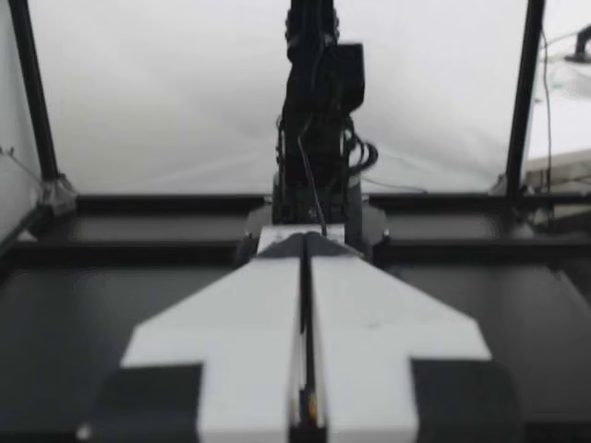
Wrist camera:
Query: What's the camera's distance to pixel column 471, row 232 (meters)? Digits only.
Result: 0.804
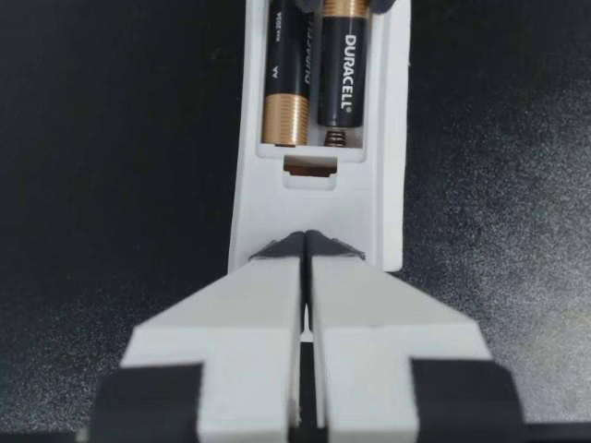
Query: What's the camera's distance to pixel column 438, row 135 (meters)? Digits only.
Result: 0.189
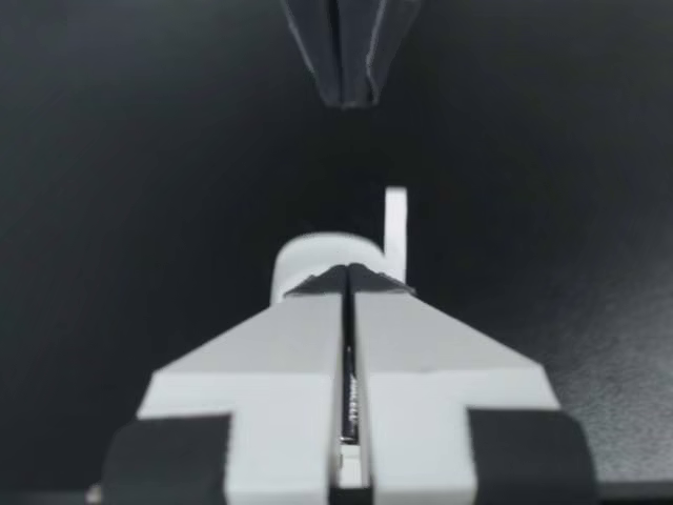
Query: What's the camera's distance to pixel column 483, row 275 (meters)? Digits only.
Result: 0.280
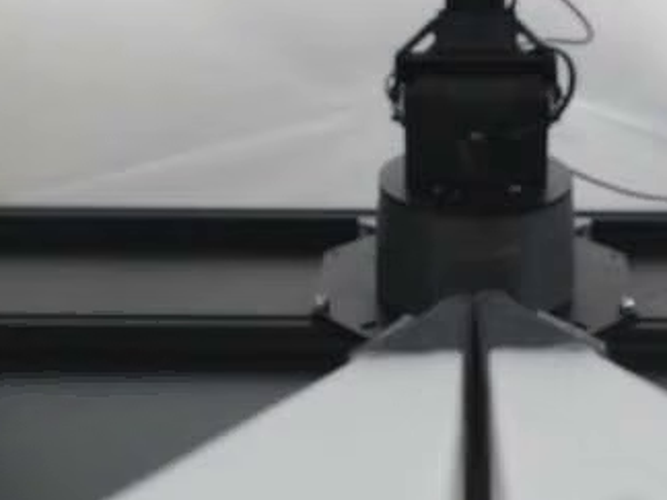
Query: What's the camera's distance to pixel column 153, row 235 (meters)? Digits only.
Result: 0.920
